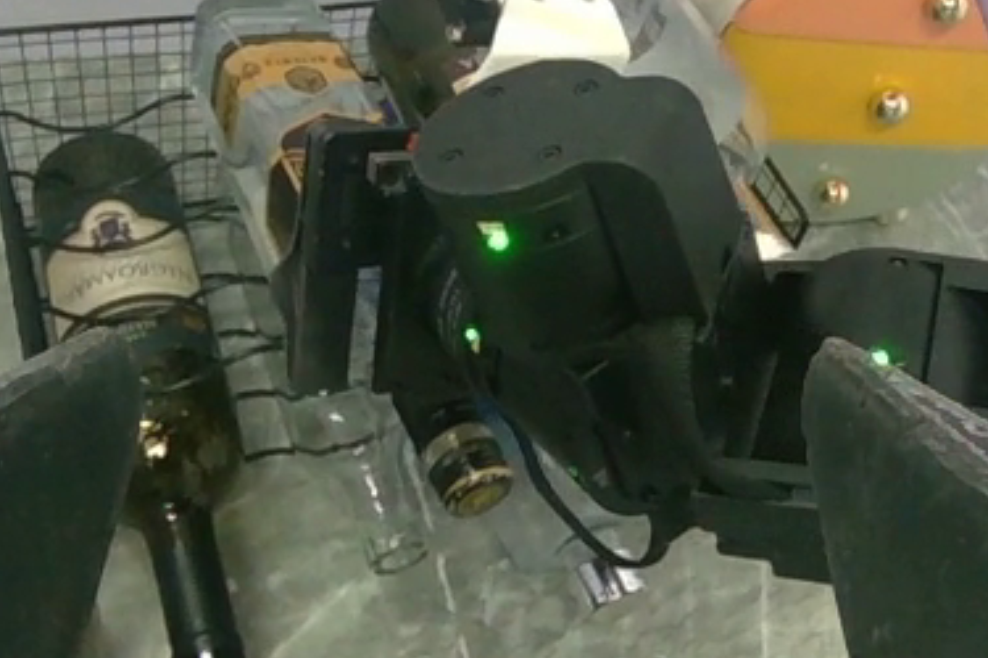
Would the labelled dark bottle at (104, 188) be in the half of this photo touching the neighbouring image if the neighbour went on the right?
No
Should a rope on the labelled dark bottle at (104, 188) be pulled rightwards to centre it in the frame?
Yes
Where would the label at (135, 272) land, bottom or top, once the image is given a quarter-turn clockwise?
Top
